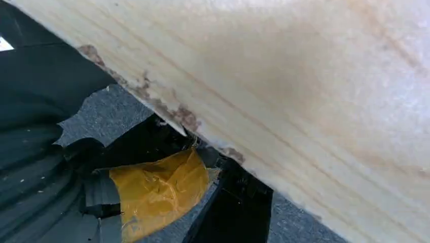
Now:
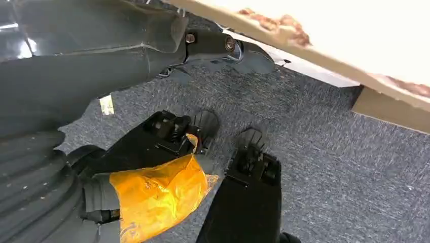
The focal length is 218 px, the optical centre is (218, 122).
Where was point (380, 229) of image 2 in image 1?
out of view
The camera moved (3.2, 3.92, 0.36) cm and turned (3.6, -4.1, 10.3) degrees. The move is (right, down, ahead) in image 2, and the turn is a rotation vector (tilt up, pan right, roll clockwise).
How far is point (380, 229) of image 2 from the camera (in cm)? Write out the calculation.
In image 1: out of view, so can't triangulate
Depth by eye: about 67.2 cm
